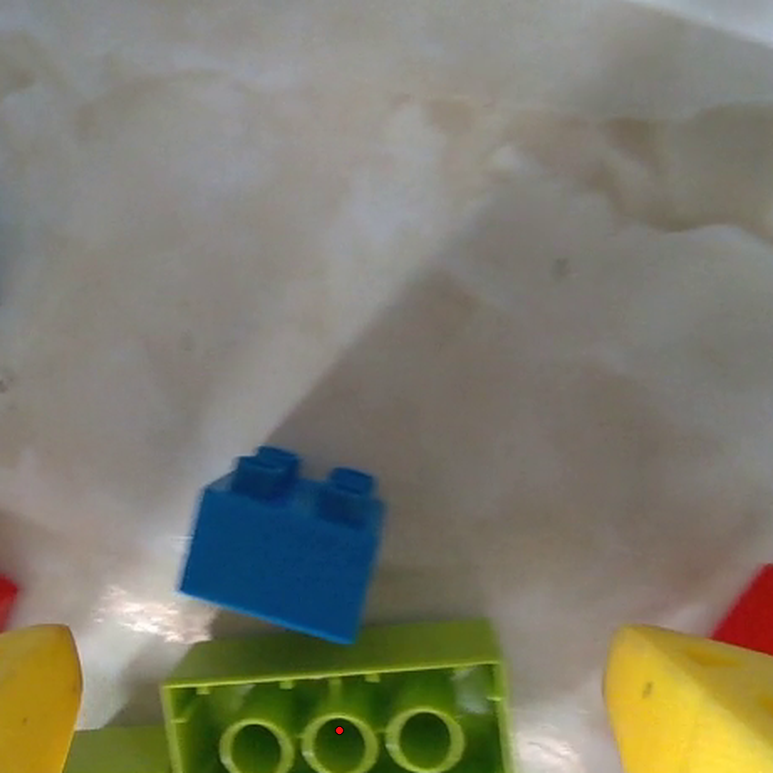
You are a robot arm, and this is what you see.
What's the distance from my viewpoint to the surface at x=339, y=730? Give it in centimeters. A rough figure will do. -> ~13 cm.
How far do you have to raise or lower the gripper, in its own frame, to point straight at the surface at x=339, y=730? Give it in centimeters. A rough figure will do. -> 4 cm down.
